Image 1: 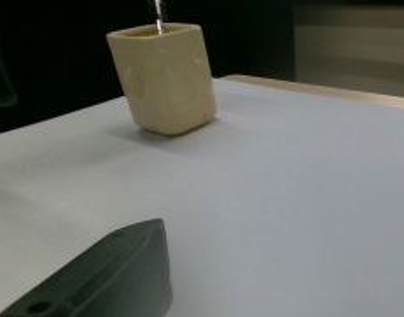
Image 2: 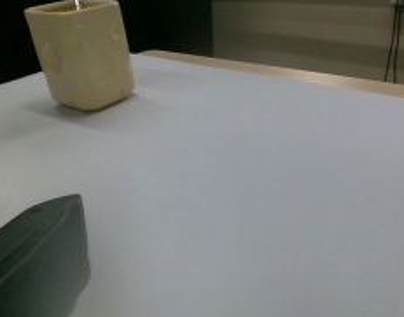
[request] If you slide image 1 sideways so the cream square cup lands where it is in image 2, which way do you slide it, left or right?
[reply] left
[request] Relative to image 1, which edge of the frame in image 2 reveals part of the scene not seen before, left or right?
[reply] right
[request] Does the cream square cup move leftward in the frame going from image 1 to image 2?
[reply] yes
